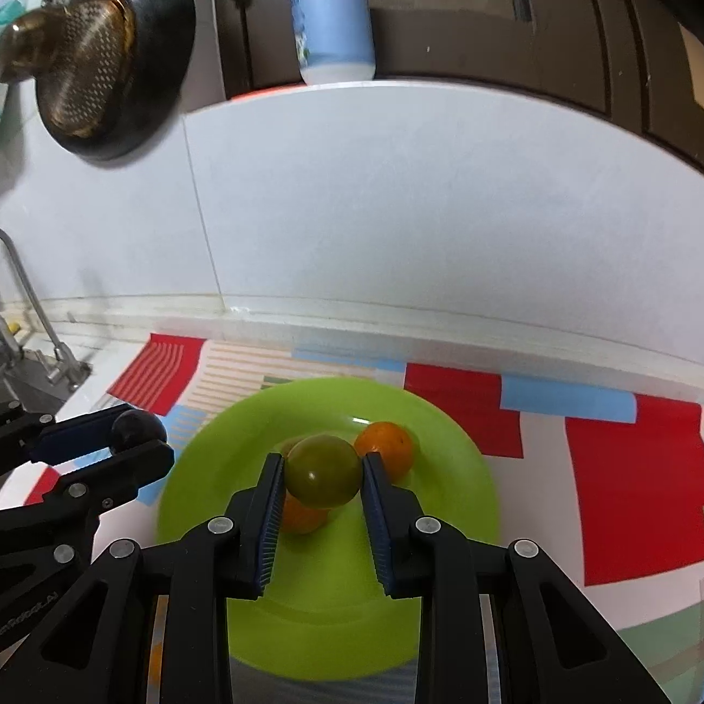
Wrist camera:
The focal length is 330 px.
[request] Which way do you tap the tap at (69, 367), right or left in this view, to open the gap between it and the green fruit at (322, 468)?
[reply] left
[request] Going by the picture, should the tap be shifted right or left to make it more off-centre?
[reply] left
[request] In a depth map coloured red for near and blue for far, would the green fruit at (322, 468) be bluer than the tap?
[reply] no
